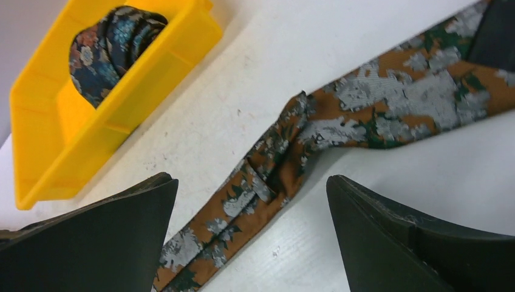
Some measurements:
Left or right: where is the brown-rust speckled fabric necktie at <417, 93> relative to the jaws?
right
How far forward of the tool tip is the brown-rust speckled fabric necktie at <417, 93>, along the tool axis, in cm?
6.5
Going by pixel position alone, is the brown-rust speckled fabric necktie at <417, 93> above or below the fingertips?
above
